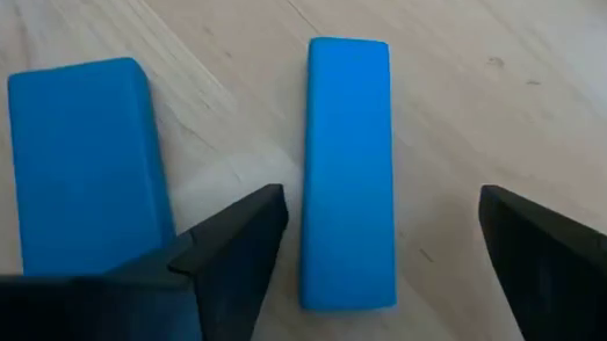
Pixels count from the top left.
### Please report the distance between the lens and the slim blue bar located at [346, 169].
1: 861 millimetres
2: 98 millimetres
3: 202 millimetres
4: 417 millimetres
2

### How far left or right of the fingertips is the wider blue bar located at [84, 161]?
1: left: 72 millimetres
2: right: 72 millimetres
1

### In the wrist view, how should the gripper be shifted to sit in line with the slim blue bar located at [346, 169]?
Left: 11 millimetres; up: 13 millimetres.

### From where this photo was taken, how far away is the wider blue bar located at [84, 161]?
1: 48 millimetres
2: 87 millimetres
2

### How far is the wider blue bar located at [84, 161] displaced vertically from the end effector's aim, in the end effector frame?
Up: 19 millimetres.

